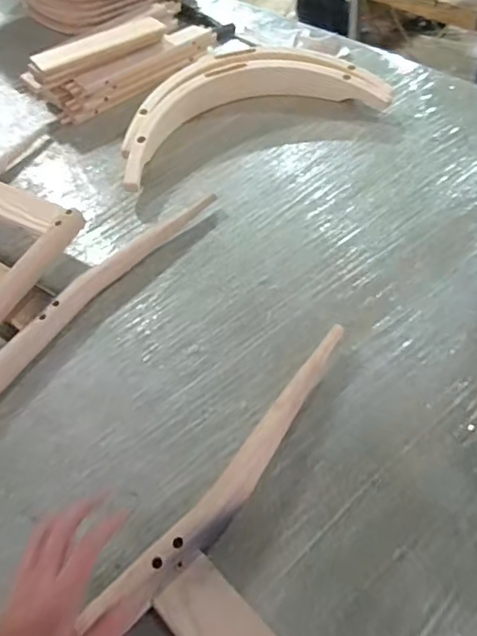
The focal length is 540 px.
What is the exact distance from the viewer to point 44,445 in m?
0.660

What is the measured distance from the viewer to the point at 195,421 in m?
0.678

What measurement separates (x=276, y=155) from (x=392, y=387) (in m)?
0.483

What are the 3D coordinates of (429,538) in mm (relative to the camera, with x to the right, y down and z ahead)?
(187, 206, 582)

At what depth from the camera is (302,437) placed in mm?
656

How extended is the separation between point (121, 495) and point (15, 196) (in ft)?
1.886

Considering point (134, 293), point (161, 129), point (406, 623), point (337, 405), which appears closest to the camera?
point (406, 623)

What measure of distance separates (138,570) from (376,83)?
89.9 cm

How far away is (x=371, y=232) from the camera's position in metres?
0.832

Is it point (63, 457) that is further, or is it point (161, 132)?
point (161, 132)

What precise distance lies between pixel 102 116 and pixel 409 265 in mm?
698

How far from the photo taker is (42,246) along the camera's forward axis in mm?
778

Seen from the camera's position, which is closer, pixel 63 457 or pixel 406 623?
pixel 406 623

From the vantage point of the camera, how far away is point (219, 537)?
59.6 cm

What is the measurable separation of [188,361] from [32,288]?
0.250 metres

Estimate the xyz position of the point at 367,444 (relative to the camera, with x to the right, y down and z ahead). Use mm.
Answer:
(144, 133, 644)

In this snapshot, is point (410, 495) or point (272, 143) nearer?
point (410, 495)

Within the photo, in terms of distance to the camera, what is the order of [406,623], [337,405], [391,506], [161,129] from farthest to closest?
[161,129] > [337,405] > [391,506] > [406,623]

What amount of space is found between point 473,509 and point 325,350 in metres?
0.221

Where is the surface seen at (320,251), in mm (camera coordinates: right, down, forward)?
(125, -105, 818)

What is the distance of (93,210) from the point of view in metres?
0.944

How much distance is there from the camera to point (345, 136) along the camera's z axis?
986 mm

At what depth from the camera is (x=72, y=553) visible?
0.470 metres
